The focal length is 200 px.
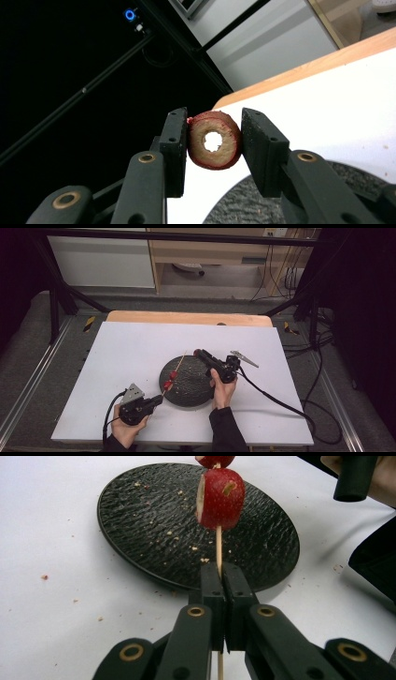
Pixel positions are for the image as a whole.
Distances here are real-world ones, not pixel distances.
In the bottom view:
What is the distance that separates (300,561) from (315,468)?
342mm

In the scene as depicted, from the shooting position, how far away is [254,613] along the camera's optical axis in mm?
70

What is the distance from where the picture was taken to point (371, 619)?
194mm

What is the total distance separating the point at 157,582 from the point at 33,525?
0.413 ft

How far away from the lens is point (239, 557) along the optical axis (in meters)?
0.20

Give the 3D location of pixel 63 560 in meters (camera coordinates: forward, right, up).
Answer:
(0.165, -0.110, 0.007)

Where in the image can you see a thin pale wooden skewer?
[218,550]

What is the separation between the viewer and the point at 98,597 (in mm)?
151

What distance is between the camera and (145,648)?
5.9cm

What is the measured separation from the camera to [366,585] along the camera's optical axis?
225 mm

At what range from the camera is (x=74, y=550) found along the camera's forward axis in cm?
17.3

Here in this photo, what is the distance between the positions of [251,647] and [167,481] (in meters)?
0.23

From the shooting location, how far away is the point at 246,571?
0.18 m

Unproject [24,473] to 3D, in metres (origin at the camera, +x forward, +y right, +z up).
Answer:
(0.226, -0.195, 0.107)

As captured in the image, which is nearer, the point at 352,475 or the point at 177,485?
the point at 352,475

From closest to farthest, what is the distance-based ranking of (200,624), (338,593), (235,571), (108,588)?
(200,624)
(235,571)
(108,588)
(338,593)

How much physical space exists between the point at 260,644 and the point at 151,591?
0.12 m

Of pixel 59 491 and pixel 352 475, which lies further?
pixel 59 491
